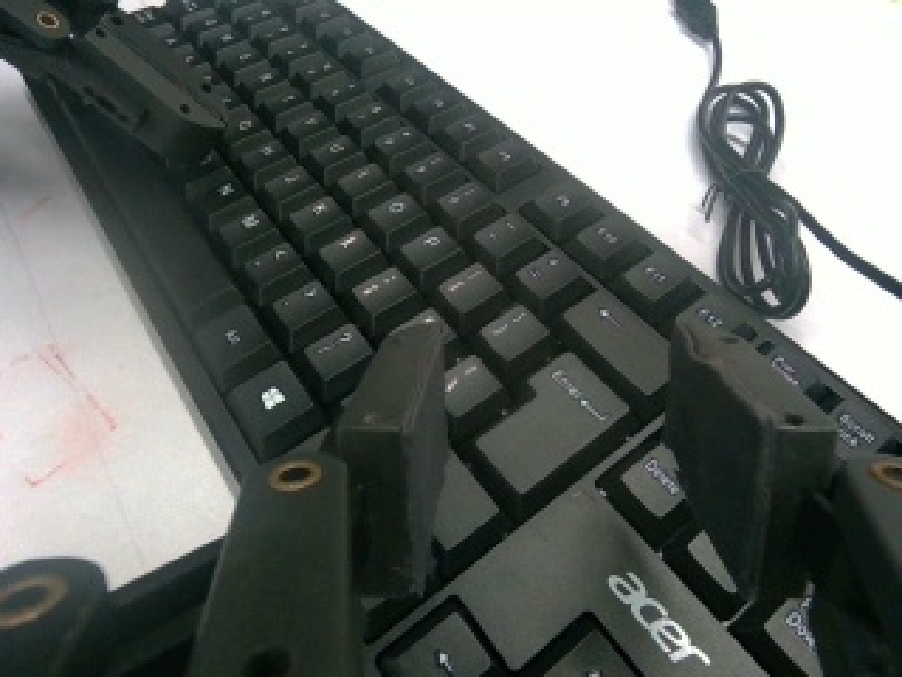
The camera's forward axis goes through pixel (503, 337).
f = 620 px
(1) Using a camera-centered coordinate system with x forward, y right, z down, where is the key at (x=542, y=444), in mm?
Solution: (137, 9, 24)
